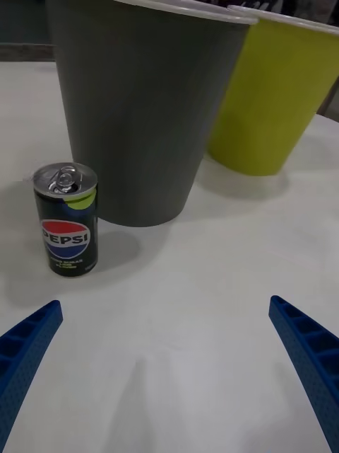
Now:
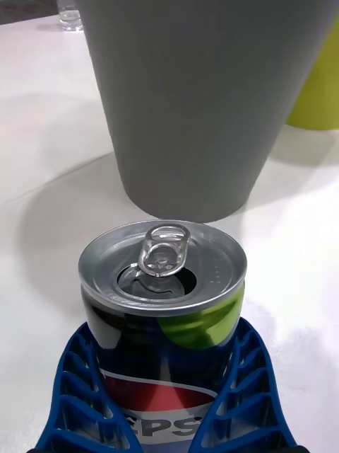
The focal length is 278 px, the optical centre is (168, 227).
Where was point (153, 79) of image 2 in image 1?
[96, 105]
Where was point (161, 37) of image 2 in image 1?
[101, 78]
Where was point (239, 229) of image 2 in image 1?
[165, 235]
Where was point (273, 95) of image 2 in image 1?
[181, 129]
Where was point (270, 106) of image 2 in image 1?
[181, 136]
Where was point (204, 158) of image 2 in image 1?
[134, 169]
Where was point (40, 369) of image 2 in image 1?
out of view
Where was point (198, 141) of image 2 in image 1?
[128, 155]
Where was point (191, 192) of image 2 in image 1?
[126, 197]
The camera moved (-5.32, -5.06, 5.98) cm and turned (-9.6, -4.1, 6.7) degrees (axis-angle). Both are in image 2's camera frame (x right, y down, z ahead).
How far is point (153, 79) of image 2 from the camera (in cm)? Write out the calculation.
In image 1: (96, 105)
Lens distortion: small
With the camera's turn undone = (96, 105) rotated by (9.6, 4.1, -6.7) degrees = (94, 57)
Parallax in x = 94 - 153 = -59 px
Pixels from centre = 94 - 168 = -74 px
Depth = (focal length * move right - pixels from centre * move ahead) / parallax = (278 * (-5.32) - (-74) * 5.98) / (-59) = (-1478.96 - (-442.52)) / (-59) = -1036.44 / (-59) = 17.6 cm
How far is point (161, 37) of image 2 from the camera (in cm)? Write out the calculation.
In image 1: (101, 78)
Lens distortion: small
With the camera's turn undone = (101, 78) rotated by (9.6, 4.1, -6.7) degrees = (94, 24)
Parallax in x = 94 - 161 = -67 px
Pixels from centre = 94 - 168 = -74 px
Depth = (focal length * move right - pixels from centre * move ahead) / parallax = (278 * (-5.32) - (-74) * 5.98) / (-67) = (-1478.96 - (-442.52)) / (-67) = -1036.44 / (-67) = 15.5 cm
